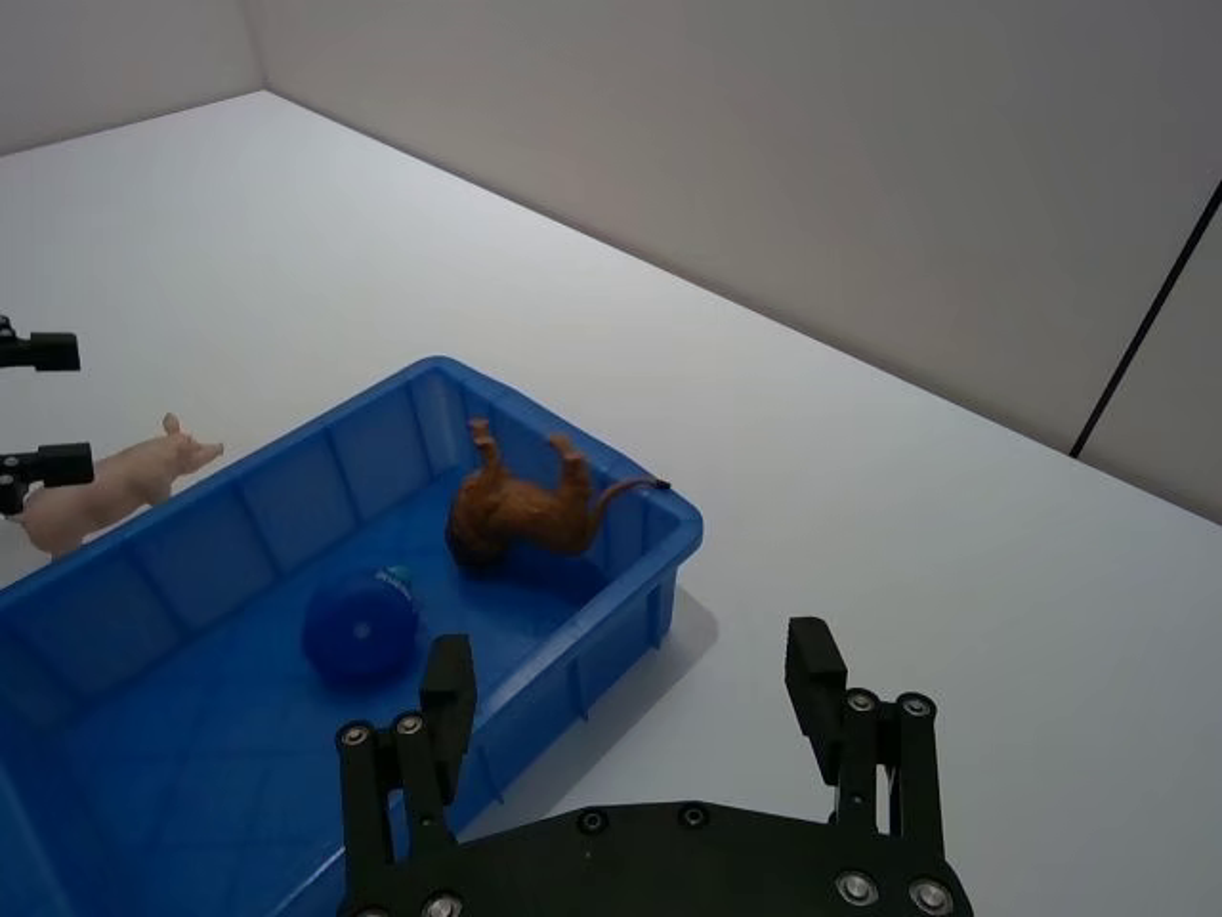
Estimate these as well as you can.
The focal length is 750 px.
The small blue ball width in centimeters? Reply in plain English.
The small blue ball is approximately 4.7 cm in width.

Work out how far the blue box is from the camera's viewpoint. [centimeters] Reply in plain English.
The depth of the blue box is 31.0 cm.

